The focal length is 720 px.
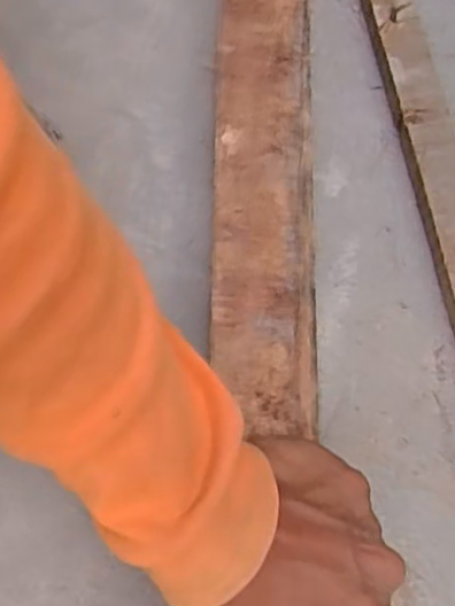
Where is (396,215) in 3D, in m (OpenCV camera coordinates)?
(0.105, -0.054, 0.440)

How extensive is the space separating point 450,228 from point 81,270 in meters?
0.26

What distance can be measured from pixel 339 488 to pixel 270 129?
0.628 ft

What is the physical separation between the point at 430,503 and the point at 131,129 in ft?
0.94

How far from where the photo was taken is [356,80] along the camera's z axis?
465mm

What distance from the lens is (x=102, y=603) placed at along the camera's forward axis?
0.39 metres

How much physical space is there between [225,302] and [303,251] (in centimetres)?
5.0

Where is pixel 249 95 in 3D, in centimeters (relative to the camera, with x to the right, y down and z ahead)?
(1.2, -11.5, 39.5)

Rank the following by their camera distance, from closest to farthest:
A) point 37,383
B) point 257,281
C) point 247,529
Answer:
point 37,383 → point 247,529 → point 257,281

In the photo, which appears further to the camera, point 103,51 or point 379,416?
point 103,51

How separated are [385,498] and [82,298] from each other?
25.0 cm

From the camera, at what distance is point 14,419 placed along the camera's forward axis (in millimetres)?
228

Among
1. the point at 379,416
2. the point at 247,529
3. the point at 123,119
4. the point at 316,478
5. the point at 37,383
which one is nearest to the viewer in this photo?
the point at 37,383

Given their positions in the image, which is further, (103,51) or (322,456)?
(103,51)

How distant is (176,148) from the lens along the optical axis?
456 mm

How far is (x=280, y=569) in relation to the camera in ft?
0.96

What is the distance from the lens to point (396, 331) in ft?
1.39

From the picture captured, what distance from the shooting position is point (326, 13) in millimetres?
480

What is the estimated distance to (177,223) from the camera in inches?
17.65

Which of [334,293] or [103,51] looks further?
[103,51]

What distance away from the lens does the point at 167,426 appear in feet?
0.82

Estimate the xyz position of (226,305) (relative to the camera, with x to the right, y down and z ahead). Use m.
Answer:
(0.000, 0.001, 0.359)

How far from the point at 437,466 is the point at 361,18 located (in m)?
0.29
